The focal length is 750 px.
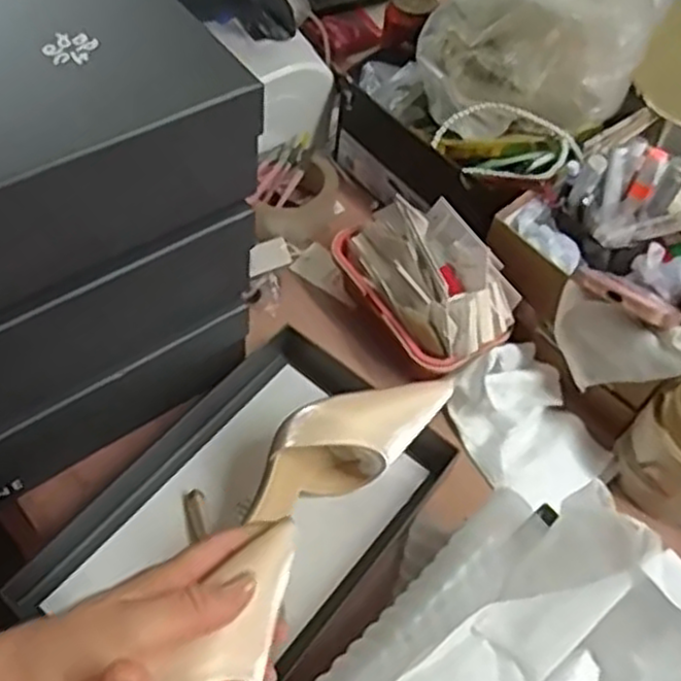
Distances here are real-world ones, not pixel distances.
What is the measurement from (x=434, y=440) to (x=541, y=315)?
157 mm

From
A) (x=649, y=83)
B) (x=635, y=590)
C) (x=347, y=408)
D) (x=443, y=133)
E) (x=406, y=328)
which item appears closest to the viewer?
(x=635, y=590)

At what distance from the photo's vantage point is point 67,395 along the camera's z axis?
1.762ft

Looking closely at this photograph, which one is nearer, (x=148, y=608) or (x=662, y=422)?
(x=148, y=608)

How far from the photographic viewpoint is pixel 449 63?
2.302 ft

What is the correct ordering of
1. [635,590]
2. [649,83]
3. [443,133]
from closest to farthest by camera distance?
[635,590]
[443,133]
[649,83]

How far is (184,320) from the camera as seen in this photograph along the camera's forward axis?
56.1 cm

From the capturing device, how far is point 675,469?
0.581 m

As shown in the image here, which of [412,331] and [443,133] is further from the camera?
[443,133]

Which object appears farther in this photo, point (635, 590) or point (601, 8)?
point (601, 8)

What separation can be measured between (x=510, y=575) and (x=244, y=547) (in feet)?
0.677

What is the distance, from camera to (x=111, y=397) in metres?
0.558

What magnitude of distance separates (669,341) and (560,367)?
9.2 cm

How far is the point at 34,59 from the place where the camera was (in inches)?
17.26

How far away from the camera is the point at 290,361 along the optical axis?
675 mm

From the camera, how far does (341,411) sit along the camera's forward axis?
56.6cm

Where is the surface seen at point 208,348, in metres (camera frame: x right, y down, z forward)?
(-0.105, 0.006, 0.592)

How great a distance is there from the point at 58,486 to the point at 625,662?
0.414 metres

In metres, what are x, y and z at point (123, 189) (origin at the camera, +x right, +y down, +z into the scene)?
(-0.132, -0.092, 0.442)

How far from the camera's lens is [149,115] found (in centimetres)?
42.2

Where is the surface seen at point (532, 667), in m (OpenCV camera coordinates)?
(0.106, 0.182, 0.447)

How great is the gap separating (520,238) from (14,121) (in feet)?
1.384

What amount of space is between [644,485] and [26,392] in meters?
0.471
